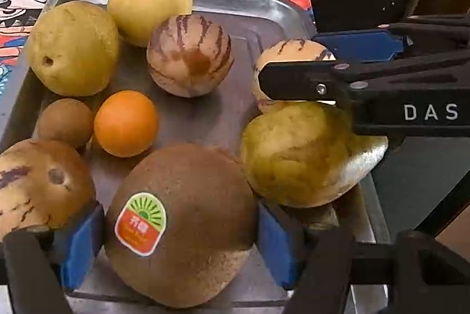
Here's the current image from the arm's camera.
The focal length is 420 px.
Trimming the picture strip by strip from its top, does the brown kiwi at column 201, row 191 survive longer than the small orange at column 125, row 124?
Yes
If I nudge the small orange at column 125, row 124 away from the brown kiwi, which way does it travel in the photo, left or right?
Left
With zero at the image's left edge, would a horizontal ruler reading at the small orange at column 125, row 124 exceed one at the brown kiwi?
No
